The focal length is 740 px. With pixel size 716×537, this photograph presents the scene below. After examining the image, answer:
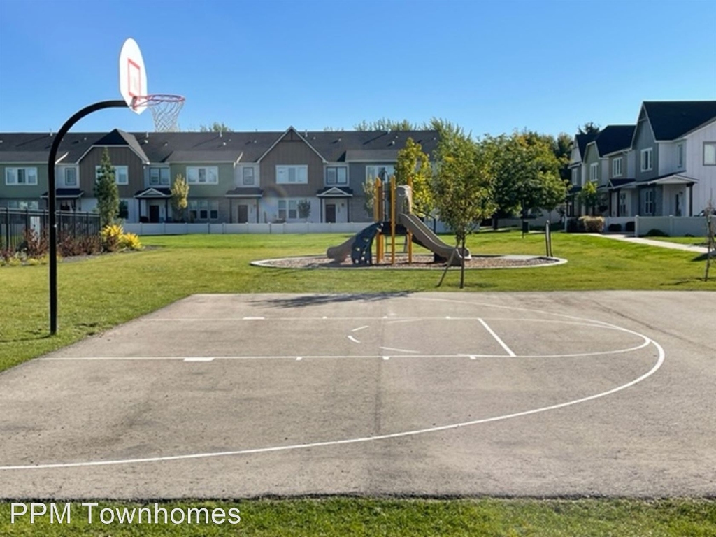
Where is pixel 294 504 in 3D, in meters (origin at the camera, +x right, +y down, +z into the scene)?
(-0.44, 1.64, 5.13)

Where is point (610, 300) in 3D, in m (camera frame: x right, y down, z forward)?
(5.79, 0.73, 17.00)

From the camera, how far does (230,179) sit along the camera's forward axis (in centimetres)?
6619

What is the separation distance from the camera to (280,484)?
5520mm

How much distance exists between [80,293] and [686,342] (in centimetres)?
1414

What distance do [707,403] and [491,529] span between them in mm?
4141

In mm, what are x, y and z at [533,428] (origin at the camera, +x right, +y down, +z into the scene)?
(1647, 1503, 6938)

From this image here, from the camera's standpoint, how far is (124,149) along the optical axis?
6575 centimetres

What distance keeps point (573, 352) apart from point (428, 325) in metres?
3.21

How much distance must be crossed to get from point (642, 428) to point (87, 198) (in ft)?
213

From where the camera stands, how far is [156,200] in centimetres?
6550

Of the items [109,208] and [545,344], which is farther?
[109,208]

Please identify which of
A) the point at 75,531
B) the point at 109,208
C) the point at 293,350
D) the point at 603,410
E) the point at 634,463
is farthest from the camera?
the point at 109,208

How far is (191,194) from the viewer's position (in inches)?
2589

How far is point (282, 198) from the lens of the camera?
65.8m

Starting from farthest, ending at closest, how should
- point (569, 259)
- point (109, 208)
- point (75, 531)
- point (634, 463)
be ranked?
point (109, 208)
point (569, 259)
point (634, 463)
point (75, 531)

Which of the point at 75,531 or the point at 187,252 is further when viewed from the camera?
the point at 187,252

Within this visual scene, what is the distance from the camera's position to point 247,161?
66812mm

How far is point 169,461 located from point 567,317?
998 centimetres

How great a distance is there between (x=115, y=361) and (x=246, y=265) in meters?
17.9

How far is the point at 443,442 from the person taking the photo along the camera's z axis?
21.4ft

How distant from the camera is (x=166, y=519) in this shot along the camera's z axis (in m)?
4.92
